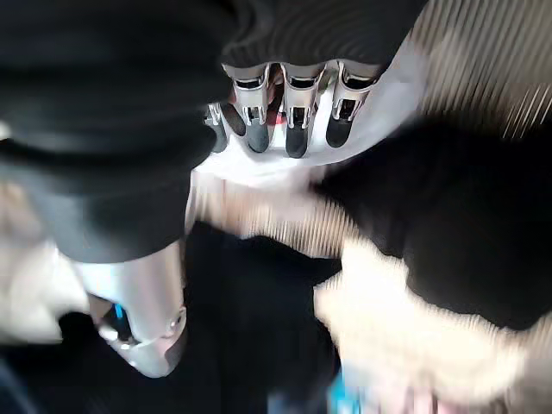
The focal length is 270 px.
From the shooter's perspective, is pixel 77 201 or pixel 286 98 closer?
pixel 77 201

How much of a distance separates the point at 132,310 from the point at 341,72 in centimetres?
11.5

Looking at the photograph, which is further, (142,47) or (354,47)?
(354,47)

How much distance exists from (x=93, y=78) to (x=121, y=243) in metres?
0.04

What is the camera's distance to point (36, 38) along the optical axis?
0.04 m

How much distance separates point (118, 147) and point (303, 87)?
99mm

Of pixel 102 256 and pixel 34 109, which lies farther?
pixel 102 256

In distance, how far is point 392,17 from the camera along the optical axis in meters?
0.07

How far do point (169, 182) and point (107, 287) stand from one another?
0.04 m

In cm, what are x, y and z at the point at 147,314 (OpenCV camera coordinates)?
(-3.4, 2.8, 8.0)

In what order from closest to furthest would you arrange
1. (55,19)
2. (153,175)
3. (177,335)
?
1. (55,19)
2. (153,175)
3. (177,335)

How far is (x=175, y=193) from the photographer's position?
0.220 ft

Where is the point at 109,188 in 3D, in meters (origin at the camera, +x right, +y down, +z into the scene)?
(-0.032, -0.007, 0.056)

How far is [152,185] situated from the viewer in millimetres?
61

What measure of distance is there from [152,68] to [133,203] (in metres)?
0.03

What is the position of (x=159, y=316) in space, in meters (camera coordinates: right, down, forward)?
(-0.031, 0.029, 0.082)

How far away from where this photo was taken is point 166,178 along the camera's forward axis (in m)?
0.06

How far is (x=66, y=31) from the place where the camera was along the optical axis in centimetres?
3.8

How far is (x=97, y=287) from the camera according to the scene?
0.239 ft

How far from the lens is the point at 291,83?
4.91 inches

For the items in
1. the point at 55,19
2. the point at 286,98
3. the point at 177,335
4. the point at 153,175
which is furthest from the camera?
the point at 286,98

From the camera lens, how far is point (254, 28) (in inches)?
2.38
